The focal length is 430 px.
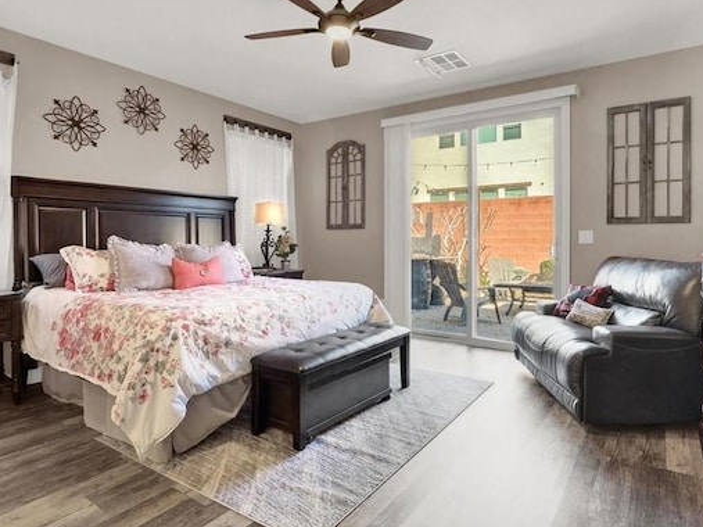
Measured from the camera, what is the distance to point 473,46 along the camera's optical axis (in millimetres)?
3616

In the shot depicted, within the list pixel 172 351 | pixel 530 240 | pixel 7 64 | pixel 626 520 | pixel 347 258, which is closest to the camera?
pixel 626 520

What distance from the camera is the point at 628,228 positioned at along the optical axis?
3873 mm

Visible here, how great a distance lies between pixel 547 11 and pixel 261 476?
350cm

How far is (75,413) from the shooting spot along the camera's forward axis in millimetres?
2972

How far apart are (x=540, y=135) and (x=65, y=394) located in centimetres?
470

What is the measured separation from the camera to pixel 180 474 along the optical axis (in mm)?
2183

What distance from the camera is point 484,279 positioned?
480cm

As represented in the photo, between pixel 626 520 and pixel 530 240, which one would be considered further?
pixel 530 240

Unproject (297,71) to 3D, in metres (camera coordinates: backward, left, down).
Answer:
(-4.19, 0.52, -1.86)

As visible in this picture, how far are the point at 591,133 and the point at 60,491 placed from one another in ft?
15.3

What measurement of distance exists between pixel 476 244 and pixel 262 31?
9.74 feet

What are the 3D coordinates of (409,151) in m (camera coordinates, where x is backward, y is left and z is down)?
(-5.13, -0.70, -1.33)

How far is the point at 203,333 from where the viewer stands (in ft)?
7.75

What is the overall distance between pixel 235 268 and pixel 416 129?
269cm

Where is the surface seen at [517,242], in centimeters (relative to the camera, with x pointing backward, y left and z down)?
(-460, -179, -23)

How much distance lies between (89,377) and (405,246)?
3.50m

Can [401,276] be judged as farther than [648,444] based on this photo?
Yes

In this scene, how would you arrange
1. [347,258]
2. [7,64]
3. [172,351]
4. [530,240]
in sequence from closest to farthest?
[172,351]
[7,64]
[530,240]
[347,258]

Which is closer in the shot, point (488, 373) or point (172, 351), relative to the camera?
point (172, 351)

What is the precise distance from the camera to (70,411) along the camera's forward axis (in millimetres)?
3021

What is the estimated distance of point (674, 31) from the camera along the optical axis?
326cm

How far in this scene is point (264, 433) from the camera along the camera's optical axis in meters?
2.60
